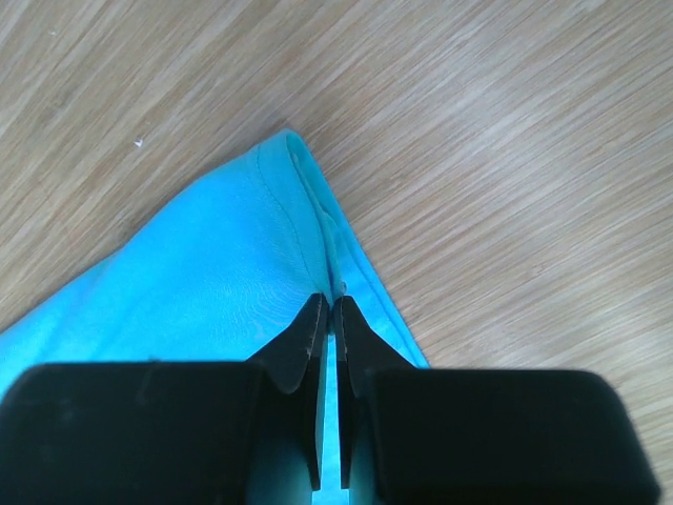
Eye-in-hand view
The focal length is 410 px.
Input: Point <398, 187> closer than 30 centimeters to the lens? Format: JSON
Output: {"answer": true}
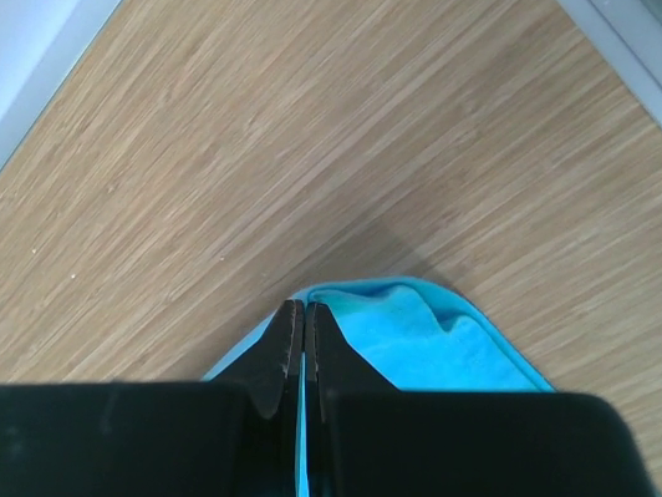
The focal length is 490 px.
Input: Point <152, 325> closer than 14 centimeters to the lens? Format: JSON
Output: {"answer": false}
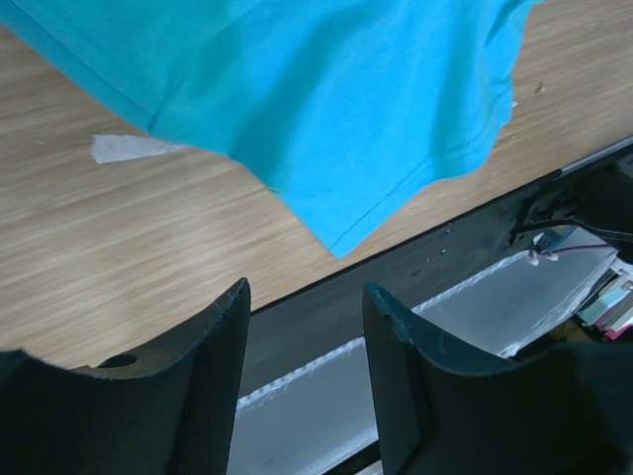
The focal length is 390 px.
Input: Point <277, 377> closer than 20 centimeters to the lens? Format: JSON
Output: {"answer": false}
